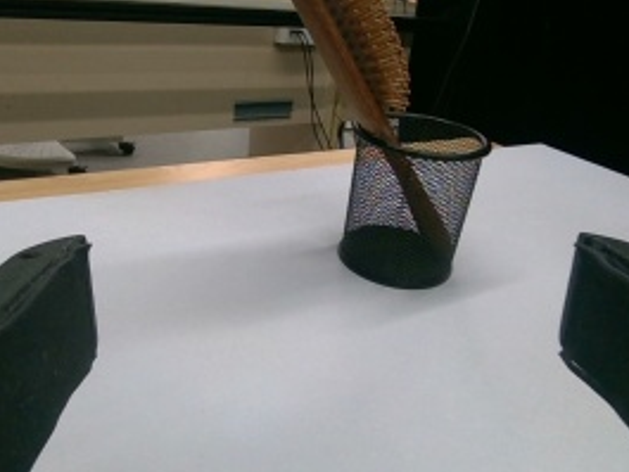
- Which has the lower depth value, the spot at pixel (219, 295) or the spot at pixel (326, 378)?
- The spot at pixel (326, 378).
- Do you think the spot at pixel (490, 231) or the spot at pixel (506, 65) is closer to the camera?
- The spot at pixel (490, 231).
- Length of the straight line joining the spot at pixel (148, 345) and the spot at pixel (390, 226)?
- 16.6 centimetres.
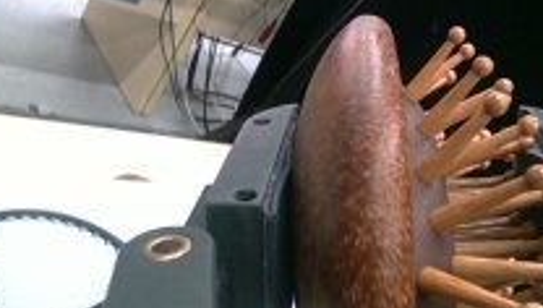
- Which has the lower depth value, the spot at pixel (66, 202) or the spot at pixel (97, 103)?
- The spot at pixel (66, 202).
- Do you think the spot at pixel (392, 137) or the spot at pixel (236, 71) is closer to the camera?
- The spot at pixel (392, 137).
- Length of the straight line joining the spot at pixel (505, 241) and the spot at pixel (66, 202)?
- 38.2 centimetres.
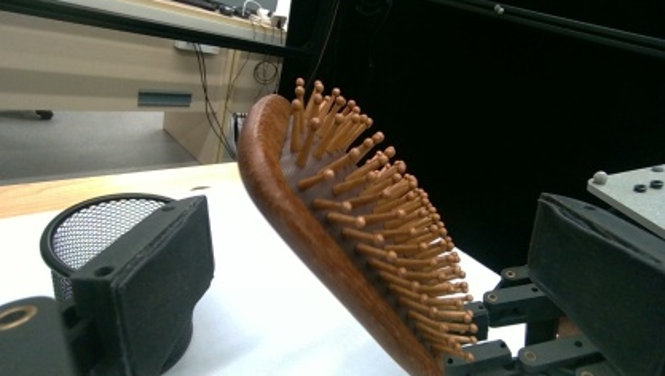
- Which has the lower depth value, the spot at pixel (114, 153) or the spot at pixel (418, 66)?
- The spot at pixel (418, 66).
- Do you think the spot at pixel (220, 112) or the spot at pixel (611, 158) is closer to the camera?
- The spot at pixel (611, 158).
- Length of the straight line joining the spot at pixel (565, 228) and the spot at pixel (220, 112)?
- 166.9 centimetres.
